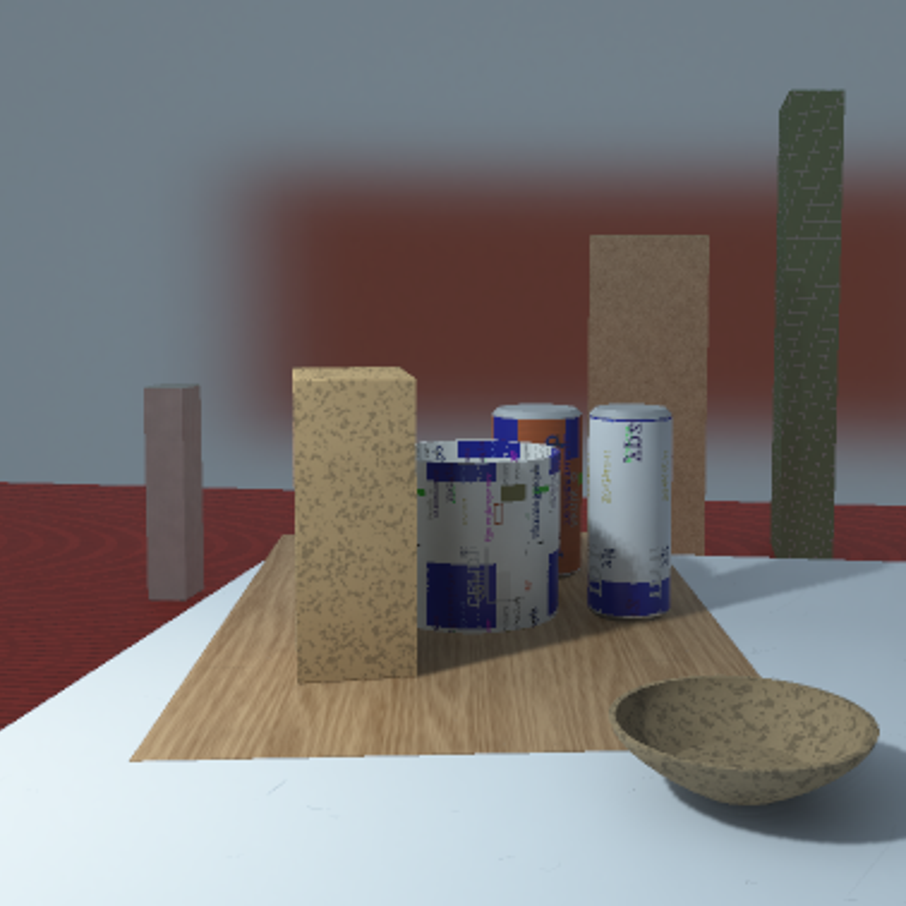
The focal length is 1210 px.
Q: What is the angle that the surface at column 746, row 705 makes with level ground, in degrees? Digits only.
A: 43
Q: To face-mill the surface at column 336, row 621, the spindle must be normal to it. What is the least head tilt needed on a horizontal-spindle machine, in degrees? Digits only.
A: 0
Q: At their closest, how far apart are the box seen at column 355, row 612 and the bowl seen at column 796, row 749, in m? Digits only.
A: 0.149
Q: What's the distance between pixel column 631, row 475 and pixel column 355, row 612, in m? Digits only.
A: 0.199
